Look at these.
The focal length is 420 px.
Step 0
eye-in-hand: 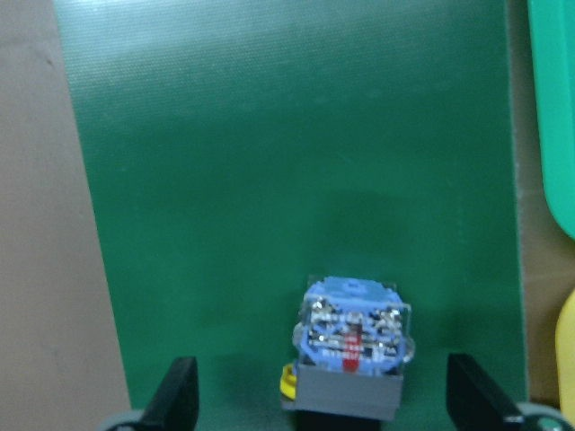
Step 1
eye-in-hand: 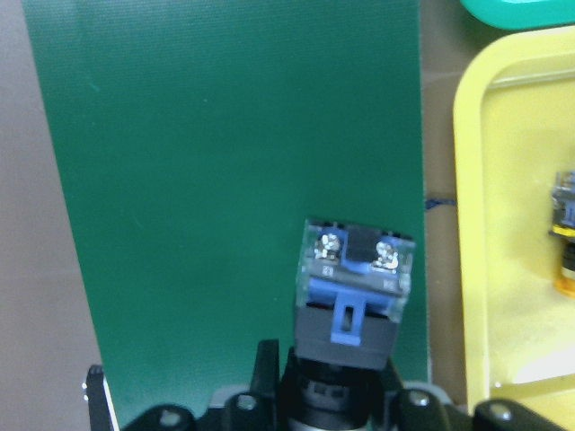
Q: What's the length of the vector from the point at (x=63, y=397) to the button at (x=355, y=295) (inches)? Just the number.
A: 9.3
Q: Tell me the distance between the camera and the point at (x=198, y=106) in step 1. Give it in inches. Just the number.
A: 6.4
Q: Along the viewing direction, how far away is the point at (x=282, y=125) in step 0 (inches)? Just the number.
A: 5.5
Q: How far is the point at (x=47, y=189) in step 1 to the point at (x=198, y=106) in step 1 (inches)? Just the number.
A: 5.0
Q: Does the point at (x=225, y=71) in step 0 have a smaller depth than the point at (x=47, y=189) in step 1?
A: yep
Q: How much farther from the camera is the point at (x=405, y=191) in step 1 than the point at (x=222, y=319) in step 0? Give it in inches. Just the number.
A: 1.0
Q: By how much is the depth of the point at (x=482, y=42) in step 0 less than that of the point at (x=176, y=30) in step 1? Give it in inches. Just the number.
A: 0.9
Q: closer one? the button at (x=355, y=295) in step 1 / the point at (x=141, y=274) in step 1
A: button at (x=355, y=295) in step 1
